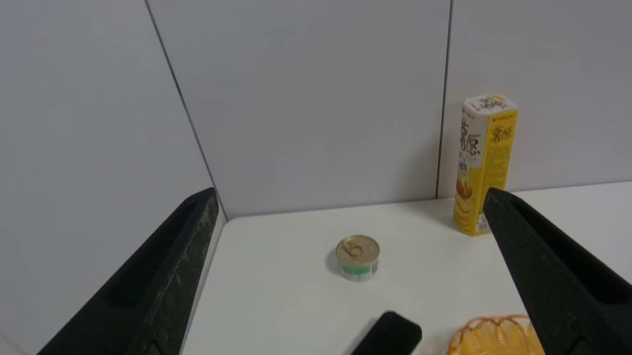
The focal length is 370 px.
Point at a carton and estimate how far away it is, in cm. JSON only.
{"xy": [488, 109], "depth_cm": 46.7}
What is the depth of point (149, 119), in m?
0.492
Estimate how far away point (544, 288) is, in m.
0.090
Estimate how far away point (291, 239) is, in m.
0.642
